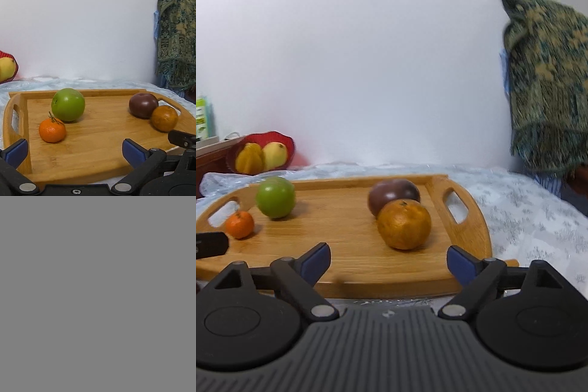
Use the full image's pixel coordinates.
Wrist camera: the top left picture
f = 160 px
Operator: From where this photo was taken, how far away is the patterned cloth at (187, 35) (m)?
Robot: 0.681 m
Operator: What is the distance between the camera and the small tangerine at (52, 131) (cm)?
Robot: 22.8 cm
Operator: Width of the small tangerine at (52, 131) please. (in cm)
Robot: 4.2 cm
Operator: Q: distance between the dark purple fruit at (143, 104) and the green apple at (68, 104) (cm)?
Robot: 15.6 cm
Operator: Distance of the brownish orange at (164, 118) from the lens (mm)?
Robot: 265 mm
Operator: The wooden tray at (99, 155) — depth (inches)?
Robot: 8.6 in
